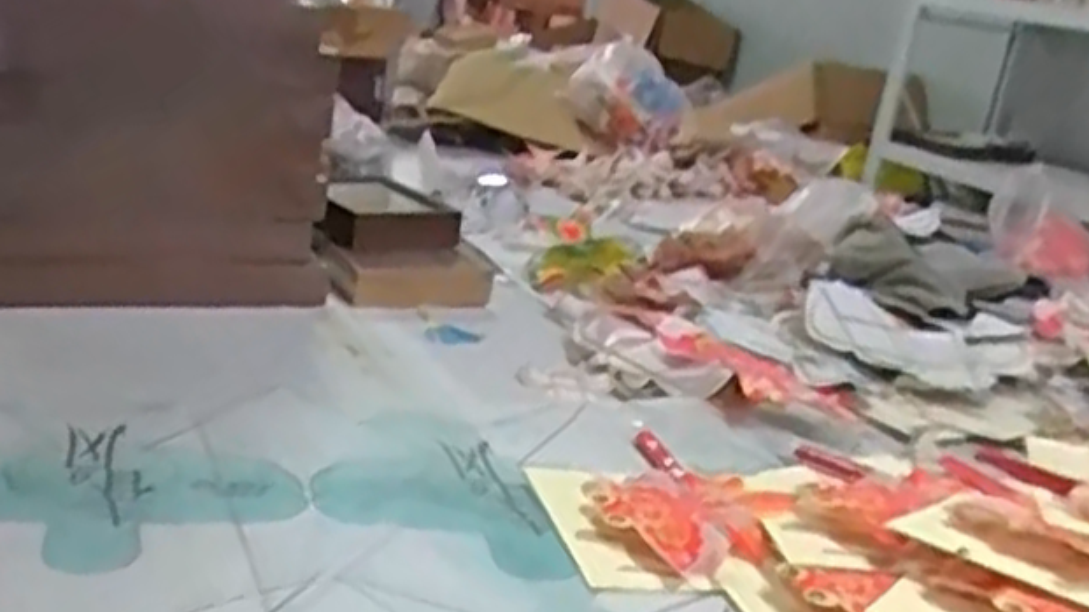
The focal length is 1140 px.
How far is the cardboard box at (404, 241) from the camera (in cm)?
127.4
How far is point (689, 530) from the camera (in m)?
0.83
